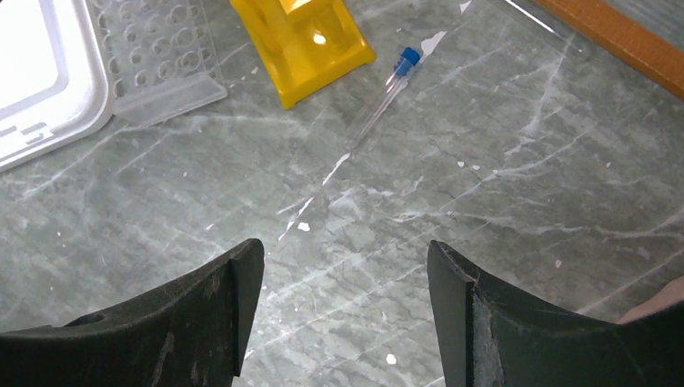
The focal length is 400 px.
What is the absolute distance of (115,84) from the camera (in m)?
0.332

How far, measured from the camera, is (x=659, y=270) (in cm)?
24.4

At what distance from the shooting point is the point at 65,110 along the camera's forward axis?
324 millimetres

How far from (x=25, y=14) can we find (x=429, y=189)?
14.28 inches

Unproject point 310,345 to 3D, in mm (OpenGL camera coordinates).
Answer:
(-22, -110, -283)

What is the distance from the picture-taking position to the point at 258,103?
0.310 metres

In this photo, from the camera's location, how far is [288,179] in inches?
11.77

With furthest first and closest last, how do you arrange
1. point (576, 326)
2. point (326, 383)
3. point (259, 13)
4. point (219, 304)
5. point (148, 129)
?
point (148, 129) > point (259, 13) > point (326, 383) > point (219, 304) > point (576, 326)

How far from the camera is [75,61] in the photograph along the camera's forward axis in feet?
1.080

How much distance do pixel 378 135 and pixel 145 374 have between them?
0.784ft

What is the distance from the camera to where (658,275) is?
244 mm

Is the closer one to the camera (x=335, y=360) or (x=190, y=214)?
(x=335, y=360)

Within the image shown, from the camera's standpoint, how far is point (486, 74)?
0.915 feet

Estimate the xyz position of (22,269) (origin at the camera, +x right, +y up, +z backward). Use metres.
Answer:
(-0.265, -0.063, -0.335)

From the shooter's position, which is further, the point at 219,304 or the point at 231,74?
the point at 231,74

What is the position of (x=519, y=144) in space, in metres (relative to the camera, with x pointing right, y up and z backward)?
(0.124, 0.034, -0.269)

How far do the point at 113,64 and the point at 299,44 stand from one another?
0.163 metres

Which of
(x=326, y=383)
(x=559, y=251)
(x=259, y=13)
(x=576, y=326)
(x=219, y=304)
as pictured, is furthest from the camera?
(x=259, y=13)

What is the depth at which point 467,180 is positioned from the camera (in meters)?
0.274

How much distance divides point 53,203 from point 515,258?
0.368 meters

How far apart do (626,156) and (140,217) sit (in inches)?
14.16

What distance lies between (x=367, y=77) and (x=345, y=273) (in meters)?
0.146

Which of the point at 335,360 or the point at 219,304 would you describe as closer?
the point at 219,304
